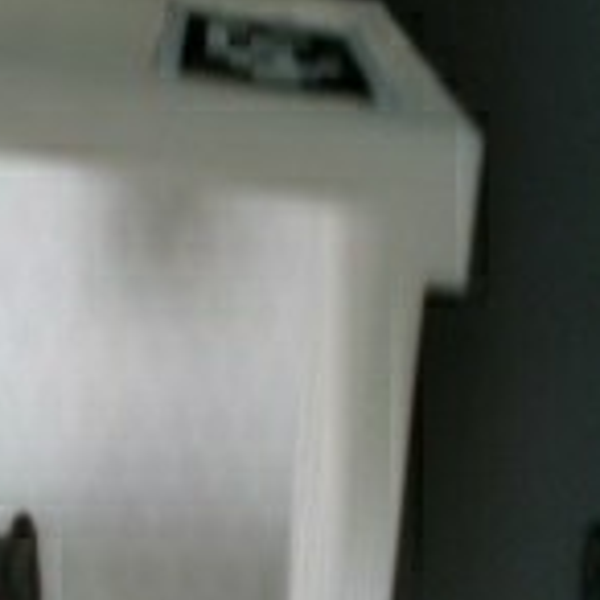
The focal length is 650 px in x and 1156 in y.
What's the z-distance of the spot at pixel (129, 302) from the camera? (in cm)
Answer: about 10.5 cm
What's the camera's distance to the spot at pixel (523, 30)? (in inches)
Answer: about 4.1 in
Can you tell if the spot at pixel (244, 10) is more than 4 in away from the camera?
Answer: no
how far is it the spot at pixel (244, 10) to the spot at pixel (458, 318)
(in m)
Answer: about 0.050 m
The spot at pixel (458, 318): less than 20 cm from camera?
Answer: yes
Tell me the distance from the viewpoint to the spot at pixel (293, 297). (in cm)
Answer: about 10.8 cm
